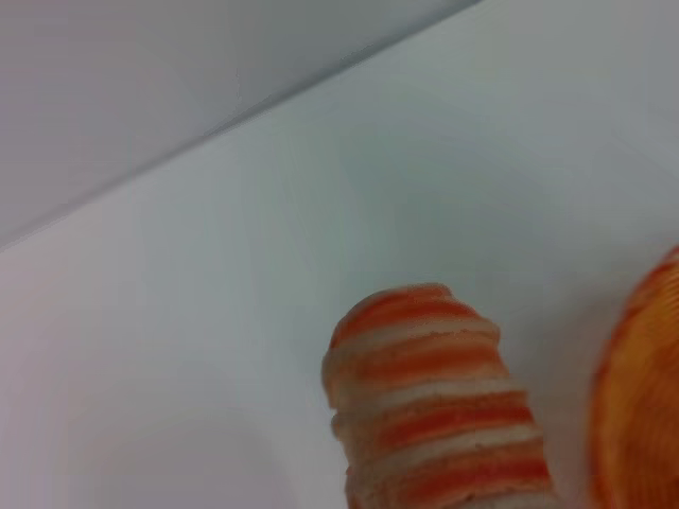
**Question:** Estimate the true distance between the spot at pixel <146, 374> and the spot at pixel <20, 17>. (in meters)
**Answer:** 0.160

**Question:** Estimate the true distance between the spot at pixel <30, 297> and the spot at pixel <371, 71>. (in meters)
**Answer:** 0.239

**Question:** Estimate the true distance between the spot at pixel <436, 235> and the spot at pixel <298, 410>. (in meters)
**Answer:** 0.121

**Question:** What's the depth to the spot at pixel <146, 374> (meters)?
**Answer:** 0.303

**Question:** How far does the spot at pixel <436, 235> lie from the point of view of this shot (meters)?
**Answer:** 0.350

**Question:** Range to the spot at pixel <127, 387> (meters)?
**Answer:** 0.300

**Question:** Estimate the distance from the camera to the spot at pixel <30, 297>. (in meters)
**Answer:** 0.322

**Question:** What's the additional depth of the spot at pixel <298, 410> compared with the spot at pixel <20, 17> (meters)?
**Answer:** 0.041

